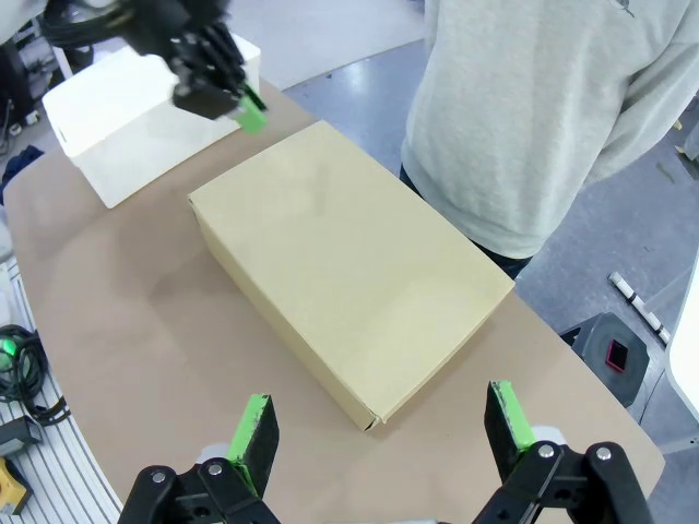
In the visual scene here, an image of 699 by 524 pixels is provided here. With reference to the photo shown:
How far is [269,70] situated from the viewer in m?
2.28

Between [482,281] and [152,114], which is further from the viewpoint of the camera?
[152,114]

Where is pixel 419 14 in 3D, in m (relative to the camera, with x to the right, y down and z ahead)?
(0.613, -2.187, 2.843)

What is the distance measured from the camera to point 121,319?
1.614 ft

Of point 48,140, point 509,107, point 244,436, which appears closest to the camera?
point 244,436

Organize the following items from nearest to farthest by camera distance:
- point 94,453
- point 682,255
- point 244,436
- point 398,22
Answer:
point 244,436 → point 94,453 → point 682,255 → point 398,22

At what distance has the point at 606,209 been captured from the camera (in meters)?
1.82

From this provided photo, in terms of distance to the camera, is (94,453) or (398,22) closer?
(94,453)

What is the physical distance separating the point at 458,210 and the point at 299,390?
1.367ft

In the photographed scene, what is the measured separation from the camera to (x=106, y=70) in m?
0.57

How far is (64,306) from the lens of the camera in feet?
1.62

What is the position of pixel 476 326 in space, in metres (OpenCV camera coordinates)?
(0.132, 0.057, 0.390)

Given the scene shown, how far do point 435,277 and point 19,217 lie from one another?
0.74m

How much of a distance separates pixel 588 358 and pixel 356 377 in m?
0.96

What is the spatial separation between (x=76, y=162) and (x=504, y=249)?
2.346 ft

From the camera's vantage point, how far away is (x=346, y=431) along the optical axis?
44.5cm

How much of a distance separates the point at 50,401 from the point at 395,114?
2201 mm

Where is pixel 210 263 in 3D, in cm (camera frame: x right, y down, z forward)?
(-19.6, -1.1, 54.1)

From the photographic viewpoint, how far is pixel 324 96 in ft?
7.41

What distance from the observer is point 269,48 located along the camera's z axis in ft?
7.90

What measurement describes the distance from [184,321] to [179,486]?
1.481ft

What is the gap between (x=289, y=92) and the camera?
2264mm
